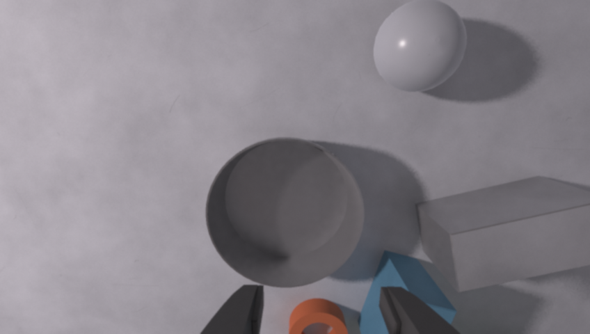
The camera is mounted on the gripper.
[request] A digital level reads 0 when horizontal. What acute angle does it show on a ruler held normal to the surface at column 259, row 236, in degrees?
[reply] 90
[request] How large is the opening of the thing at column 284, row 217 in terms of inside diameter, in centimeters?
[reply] 10.9
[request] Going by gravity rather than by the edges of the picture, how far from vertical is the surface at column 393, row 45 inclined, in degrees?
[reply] 40
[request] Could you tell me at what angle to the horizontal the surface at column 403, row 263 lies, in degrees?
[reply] 90
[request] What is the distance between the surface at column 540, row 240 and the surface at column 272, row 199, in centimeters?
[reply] 18.7
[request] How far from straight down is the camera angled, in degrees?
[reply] 13
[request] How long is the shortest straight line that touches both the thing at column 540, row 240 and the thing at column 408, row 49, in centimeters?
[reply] 9.2
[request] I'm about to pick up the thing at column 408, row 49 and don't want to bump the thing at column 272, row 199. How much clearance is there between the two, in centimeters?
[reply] 6.1
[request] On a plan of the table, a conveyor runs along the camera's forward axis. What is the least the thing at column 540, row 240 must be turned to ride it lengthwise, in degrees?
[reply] 77
